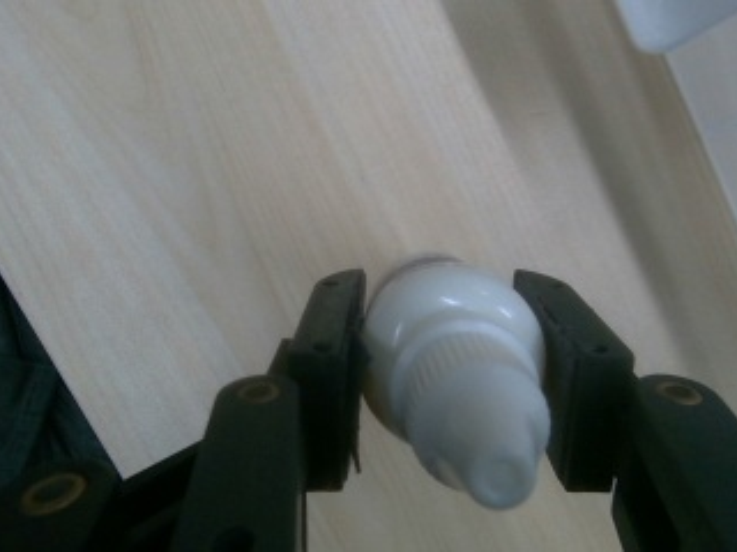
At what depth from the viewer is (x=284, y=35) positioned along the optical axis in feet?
0.492

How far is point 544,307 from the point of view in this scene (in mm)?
90

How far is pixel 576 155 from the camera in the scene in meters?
0.156

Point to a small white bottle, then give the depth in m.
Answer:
(454,366), 0.069 m

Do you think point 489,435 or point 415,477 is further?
point 415,477

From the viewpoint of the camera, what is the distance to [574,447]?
0.075 m

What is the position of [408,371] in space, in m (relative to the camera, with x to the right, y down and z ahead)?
(0.006, 0.014, 0.074)

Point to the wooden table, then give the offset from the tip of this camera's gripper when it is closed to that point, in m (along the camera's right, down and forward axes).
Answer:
(192, 150), offset (-0.067, -0.047, 0.042)

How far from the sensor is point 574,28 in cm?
15.1

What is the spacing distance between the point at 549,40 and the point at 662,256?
0.258 feet

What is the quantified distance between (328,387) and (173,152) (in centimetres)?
10.9

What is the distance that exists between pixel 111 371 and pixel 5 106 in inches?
3.37

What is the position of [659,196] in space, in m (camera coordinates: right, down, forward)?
(0.095, -0.026, 0.158)

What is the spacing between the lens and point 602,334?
0.259 ft

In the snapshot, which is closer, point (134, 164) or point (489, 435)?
point (489, 435)

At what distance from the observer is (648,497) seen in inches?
2.52

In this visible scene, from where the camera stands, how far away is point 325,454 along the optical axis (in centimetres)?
7.7

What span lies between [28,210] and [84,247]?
0.064 ft

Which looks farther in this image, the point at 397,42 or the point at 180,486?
the point at 397,42
